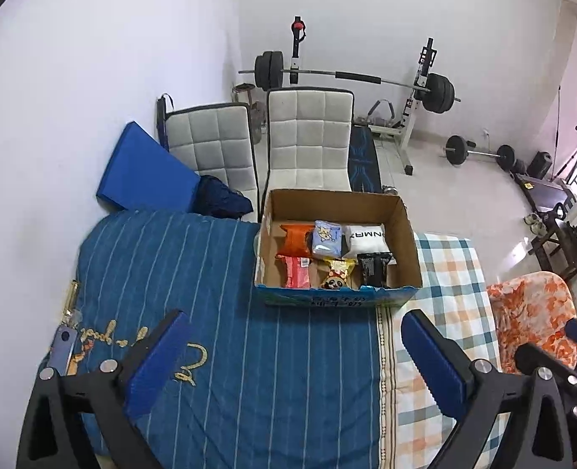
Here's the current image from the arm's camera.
<question>The blue striped cloth at column 191, row 277 and point column 243, row 131: which one is nearer to the camera?</question>
<answer>the blue striped cloth at column 191, row 277</answer>
<question>Camera distance of point column 331, row 51? Use inches.</question>
<answer>62.9 inches</answer>
<question>I need to know which is nearer the camera, the orange pack at column 293, row 239 or the blue mat at column 141, row 176.</question>
<answer>the orange pack</answer>
<question>Is the gap between the camera and the red pack at column 297, row 272 smaller than 30 inches?</question>
<answer>yes</answer>
<question>What depth would a depth sensor at the camera report for the yellow pack at column 336, row 273? Use inches.</question>
<answer>21.2 inches</answer>
<question>how far the cardboard box at column 408, row 239 from the blue mat at column 141, row 176
Use inches.</question>
<answer>32.0 inches</answer>
<question>Need depth of the white pack at column 365, row 238 from the camera. Use inches.</question>
<answer>22.1 inches</answer>
<question>Which one is deeper in the image, the black pack at column 372, row 270 or point column 303, row 59?</question>
<answer>point column 303, row 59</answer>
